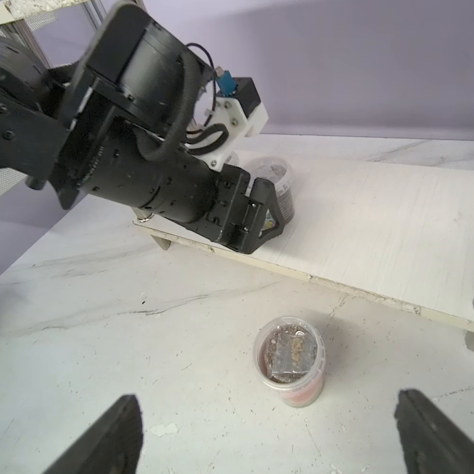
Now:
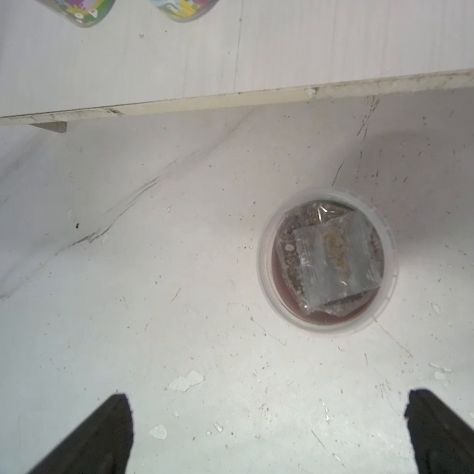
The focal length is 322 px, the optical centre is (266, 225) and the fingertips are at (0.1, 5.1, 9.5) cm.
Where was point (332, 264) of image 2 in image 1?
[291, 356]
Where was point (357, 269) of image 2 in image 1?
[303, 362]
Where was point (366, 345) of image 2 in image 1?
[295, 439]
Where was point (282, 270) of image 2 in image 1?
[265, 351]
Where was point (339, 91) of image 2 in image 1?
[321, 282]
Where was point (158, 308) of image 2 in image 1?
[170, 371]
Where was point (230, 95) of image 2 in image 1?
[272, 264]
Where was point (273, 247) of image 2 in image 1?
[262, 345]
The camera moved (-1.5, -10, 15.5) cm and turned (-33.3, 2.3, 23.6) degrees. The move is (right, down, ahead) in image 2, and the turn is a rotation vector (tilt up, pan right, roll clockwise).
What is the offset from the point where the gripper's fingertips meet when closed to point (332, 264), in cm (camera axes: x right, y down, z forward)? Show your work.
Same point in image 1: (291, 356)
Lens distortion: small, but non-square pixels can throw off triangulation
Depth by eye ≈ 15.9 cm
Right of the camera = (x - centre x) · depth / focal length = (332 - 266) · 15.9 / 322 = 3.3 cm
Down from the camera = (y - centre y) · depth / focal length = (264 - 225) · 15.9 / 322 = 1.9 cm
Offset = (right, down, depth) - fingertips = (3.3, 1.9, 15.9) - (0.1, 5.1, 9.5) = (3.2, -3.2, 6.4) cm
If I closed now, would that point be between the fingertips? no
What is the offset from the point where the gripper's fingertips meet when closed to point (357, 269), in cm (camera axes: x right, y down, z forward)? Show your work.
Same point in image 1: (303, 362)
Lens distortion: small, but non-square pixels can throw off triangulation
Depth by eye ≈ 15.4 cm
Right of the camera = (x - centre x) · depth / focal length = (357 - 266) · 15.4 / 322 = 4.4 cm
Down from the camera = (y - centre y) · depth / focal length = (269 - 225) · 15.4 / 322 = 2.1 cm
Offset = (right, down, depth) - fingertips = (4.4, 2.1, 15.4) - (0.1, 5.1, 9.5) = (4.3, -3.0, 5.9) cm
If I closed now, would that point be between the fingertips? no
